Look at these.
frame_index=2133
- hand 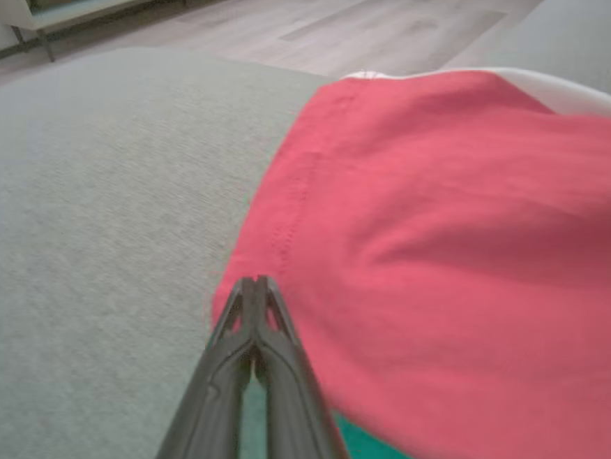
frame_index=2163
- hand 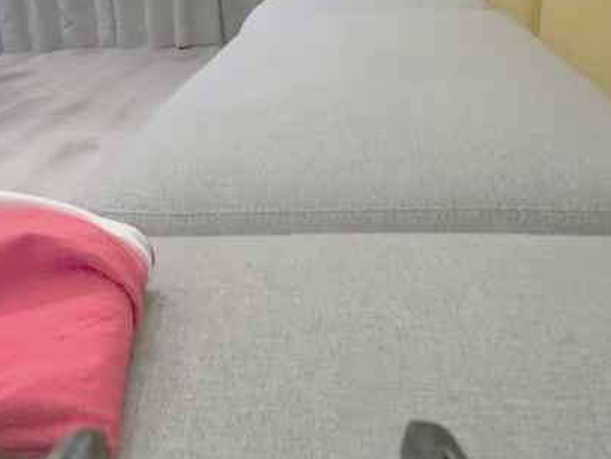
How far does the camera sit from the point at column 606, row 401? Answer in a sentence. Its depth is about 26.9 centimeters.
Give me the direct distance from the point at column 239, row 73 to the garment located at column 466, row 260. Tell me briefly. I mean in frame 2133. ~30.2 centimeters
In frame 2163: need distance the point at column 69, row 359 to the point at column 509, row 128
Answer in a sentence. The distance is about 54.8 centimeters.
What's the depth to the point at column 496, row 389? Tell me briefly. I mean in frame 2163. Roughly 27.5 centimeters.
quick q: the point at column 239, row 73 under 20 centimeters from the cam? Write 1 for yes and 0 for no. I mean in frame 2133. 0
